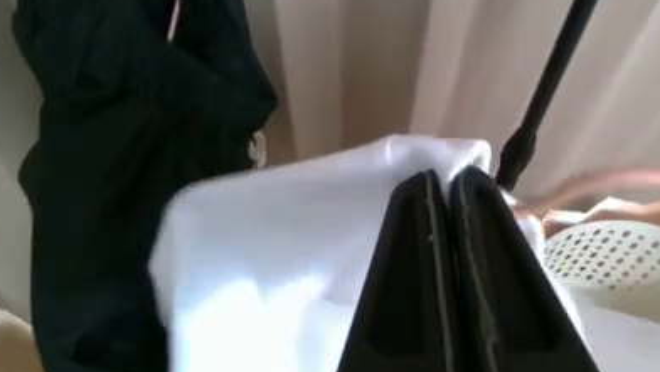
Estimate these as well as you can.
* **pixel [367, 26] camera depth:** 88.5 centimeters
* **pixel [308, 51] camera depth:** 91.2 centimeters
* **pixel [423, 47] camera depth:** 92.4 centimeters
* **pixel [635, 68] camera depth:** 97.2 centimeters
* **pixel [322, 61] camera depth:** 93.2 centimeters
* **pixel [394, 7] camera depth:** 85.8 centimeters
